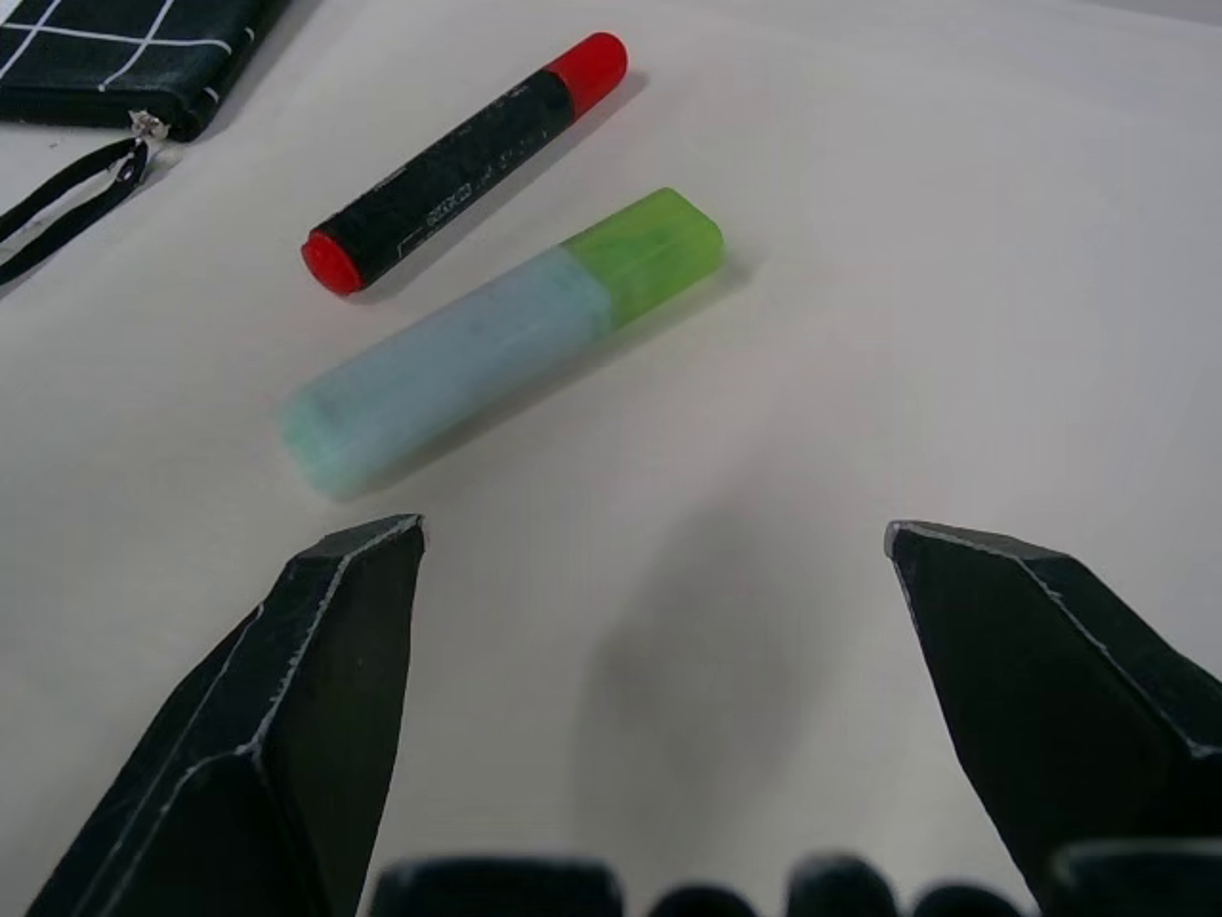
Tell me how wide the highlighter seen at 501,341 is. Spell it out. three centimetres
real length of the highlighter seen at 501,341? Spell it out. twelve centimetres
